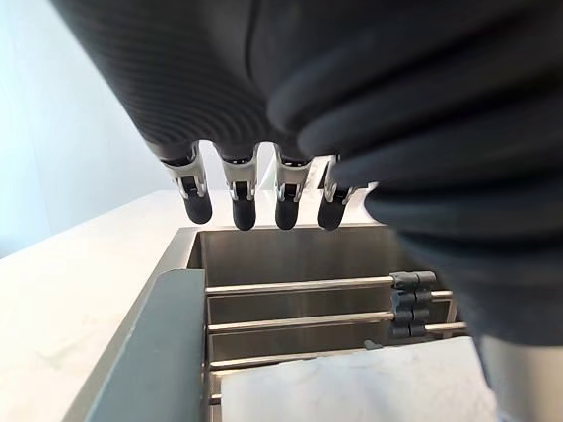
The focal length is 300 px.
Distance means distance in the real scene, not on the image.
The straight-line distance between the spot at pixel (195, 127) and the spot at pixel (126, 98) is 18 mm.
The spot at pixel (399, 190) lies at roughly 66 mm from the camera.
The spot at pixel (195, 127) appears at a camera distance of 86 mm.
